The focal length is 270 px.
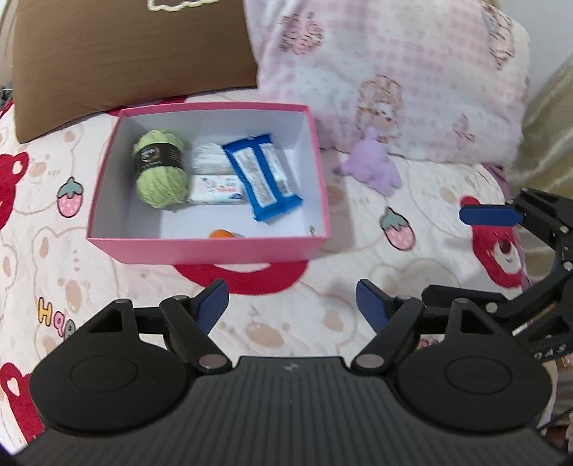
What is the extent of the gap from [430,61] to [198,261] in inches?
20.12

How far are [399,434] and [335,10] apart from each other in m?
0.458

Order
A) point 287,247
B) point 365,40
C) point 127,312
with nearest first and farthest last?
point 127,312, point 287,247, point 365,40

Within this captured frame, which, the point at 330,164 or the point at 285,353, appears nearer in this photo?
the point at 285,353

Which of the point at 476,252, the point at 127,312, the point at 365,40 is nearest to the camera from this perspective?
the point at 127,312

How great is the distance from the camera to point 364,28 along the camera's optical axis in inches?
13.43

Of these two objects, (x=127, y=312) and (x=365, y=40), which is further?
(x=365, y=40)

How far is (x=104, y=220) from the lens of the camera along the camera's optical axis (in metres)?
0.285

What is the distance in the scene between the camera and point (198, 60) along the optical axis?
15.39 inches

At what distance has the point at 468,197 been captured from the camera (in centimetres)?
49.8

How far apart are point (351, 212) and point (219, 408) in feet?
1.363

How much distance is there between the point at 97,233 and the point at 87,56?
0.350 m

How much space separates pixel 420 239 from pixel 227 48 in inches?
18.80

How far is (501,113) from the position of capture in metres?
0.427

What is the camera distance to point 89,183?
0.374 metres

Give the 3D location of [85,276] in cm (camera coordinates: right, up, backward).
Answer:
(-31.2, -8.4, -31.5)

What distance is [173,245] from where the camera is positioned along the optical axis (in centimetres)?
27.6

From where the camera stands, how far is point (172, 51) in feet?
1.189

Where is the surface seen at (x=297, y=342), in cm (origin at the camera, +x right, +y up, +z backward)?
(1.0, -16.5, -34.0)

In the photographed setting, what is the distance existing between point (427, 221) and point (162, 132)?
48.5 centimetres

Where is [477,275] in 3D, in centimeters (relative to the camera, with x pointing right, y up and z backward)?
(37.3, -10.7, -42.6)

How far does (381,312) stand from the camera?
0.108m

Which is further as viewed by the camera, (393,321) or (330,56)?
(330,56)
